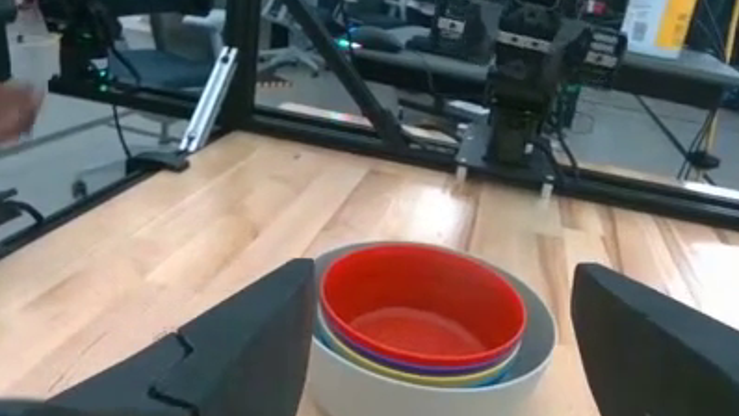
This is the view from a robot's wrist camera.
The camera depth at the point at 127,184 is twenty-three inches.
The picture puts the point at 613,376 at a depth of four inches.
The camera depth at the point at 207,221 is twenty-one inches.
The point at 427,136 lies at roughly thirty-two inches from the camera.
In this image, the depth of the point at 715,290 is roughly twenty-one inches.
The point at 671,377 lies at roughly three inches from the camera.
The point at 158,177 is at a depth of twenty-four inches.
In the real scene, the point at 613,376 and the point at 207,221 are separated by nineteen inches, point to point.
